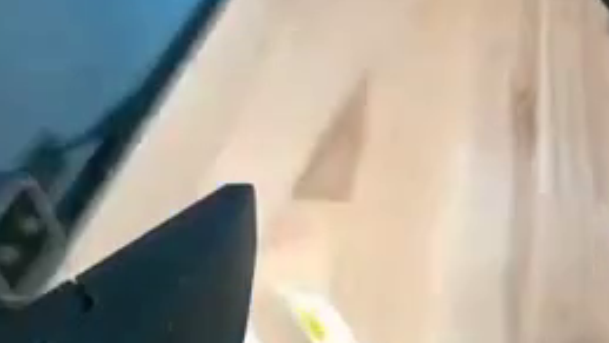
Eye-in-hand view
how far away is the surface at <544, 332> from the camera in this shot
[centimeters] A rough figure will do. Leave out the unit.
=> 33
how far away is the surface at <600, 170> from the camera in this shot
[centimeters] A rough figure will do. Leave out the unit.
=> 39
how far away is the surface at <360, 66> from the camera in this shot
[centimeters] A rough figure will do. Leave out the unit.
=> 48
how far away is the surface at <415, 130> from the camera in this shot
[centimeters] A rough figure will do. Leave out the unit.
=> 43
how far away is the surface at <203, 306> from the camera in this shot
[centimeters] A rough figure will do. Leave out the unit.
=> 8
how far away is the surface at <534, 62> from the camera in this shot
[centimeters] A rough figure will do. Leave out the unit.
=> 47
